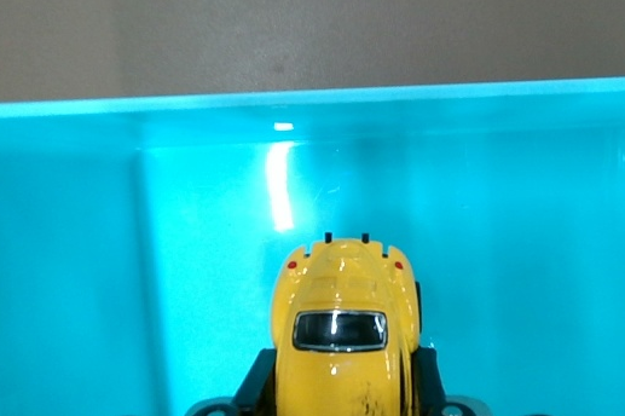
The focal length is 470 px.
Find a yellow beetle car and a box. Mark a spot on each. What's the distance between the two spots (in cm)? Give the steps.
Yellow beetle car: at (345, 306), depth ≈ 13.3 cm
Box: at (571, 218), depth ≈ 24.7 cm
Difference across the image ≈ 11.4 cm
Depth difference = 24.7 − 13.3 = 11.4 cm
Distance = √(difference across the image² + depth difference²) = √(11.4² + 11.4²) = 16.1 cm
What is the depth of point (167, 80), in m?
0.232
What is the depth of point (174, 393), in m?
0.249
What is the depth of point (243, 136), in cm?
22.1
